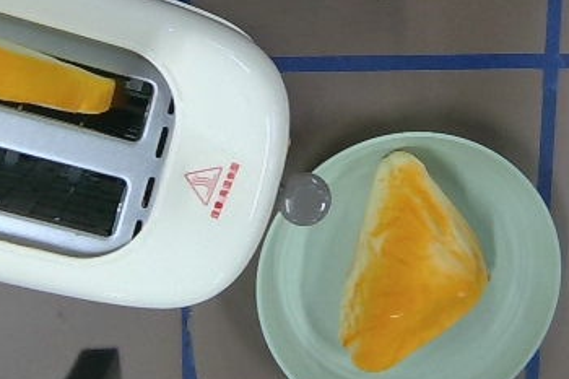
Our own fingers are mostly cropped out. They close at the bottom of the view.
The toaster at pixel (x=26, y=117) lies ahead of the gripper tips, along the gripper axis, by 151 mm.
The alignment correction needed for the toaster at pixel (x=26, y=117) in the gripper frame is 120 mm left and 32 mm up.
